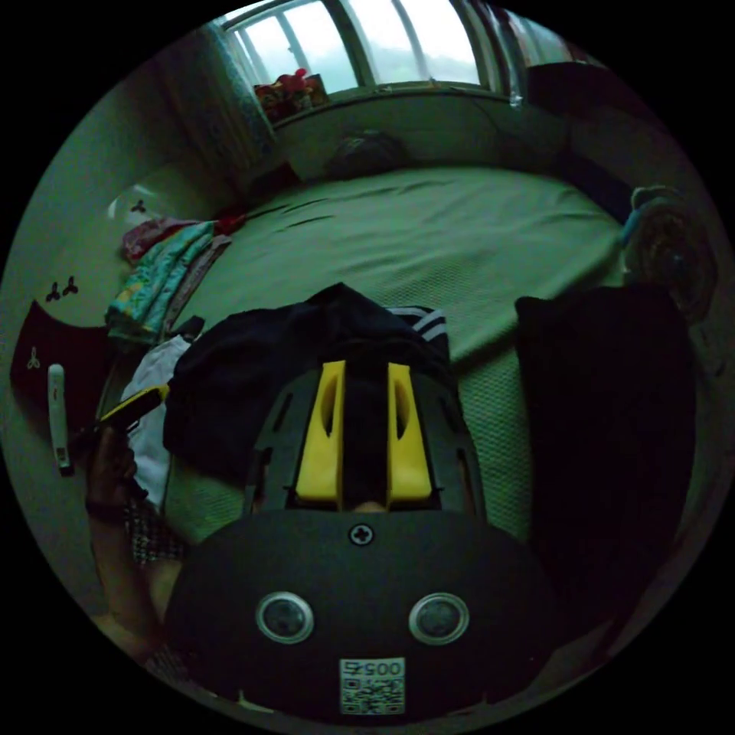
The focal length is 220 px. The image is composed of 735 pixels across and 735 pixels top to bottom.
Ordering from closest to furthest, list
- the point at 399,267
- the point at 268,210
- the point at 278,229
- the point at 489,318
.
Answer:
the point at 489,318 → the point at 399,267 → the point at 278,229 → the point at 268,210

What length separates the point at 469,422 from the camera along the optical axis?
0.224 metres

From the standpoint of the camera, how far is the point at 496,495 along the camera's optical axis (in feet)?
0.599

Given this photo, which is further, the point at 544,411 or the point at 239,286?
the point at 239,286

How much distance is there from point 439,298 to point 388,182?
734mm

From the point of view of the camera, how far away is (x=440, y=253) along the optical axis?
356 millimetres

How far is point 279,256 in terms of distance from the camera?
1.627 ft

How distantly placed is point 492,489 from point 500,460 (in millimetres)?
33

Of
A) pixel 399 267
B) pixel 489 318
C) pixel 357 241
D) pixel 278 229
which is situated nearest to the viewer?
pixel 489 318

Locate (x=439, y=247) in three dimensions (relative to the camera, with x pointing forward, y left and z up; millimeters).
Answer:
(368, -136, 249)

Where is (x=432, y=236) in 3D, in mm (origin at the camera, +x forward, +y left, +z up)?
(396, -136, 297)

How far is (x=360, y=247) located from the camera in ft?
1.383

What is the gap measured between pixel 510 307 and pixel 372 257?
0.895ft

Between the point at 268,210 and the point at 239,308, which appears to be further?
the point at 268,210

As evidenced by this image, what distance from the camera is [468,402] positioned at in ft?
0.766

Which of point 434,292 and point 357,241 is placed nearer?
point 434,292

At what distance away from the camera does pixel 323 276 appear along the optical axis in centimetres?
39.8

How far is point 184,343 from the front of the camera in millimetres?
355

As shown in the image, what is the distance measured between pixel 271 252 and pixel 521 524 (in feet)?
2.546

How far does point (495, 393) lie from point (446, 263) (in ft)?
0.808

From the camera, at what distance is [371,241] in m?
0.426

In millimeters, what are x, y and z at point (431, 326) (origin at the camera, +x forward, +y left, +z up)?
(261, -78, 60)

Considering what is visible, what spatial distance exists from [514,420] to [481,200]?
25.25 inches
